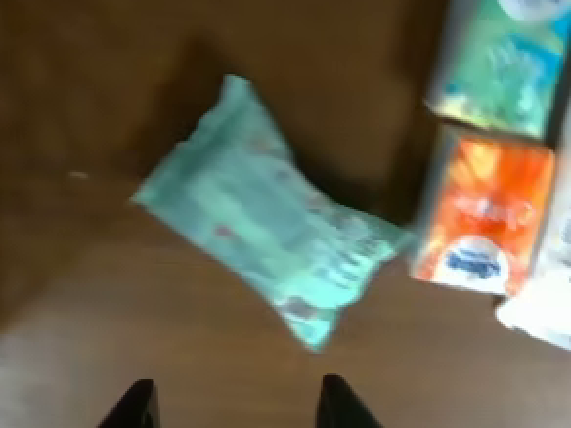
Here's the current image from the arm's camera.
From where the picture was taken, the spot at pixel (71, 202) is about 34.5 cm away.
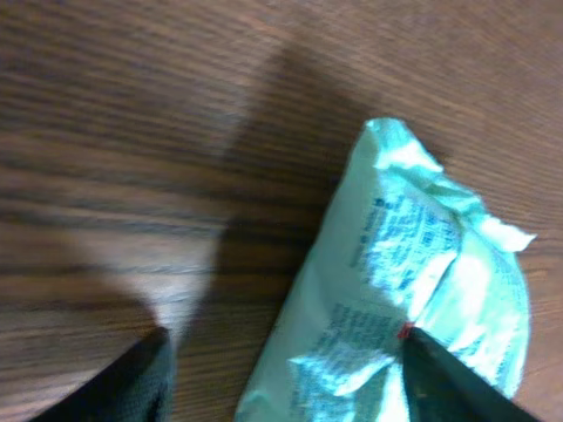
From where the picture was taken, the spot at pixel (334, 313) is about 8.7 cm away.
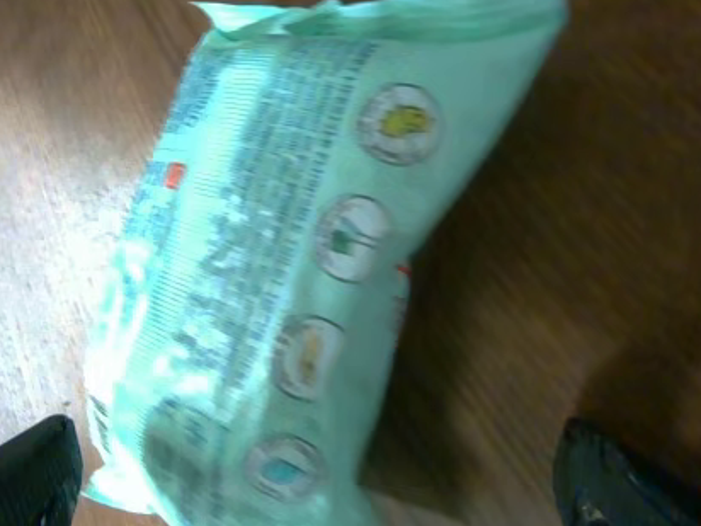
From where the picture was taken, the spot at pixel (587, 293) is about 10.5 cm away.
